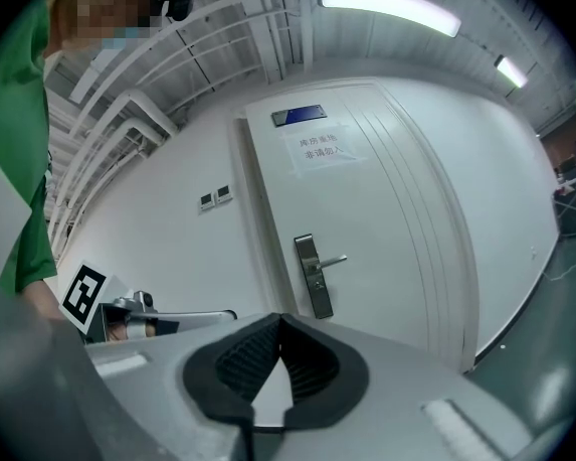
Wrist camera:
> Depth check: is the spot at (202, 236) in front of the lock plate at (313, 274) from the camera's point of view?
nope
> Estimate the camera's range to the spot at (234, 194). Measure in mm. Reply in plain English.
From the lens, the spot at (234, 194) is about 703 mm away.
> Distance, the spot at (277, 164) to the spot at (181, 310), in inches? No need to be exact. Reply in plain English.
The 3D distance between the spot at (277, 164) and the spot at (181, 310) comes to 35 in.
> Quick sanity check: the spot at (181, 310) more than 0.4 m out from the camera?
yep
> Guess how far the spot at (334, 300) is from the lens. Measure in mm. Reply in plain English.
The depth of the spot at (334, 300) is 522 mm.
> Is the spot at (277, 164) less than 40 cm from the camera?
nope
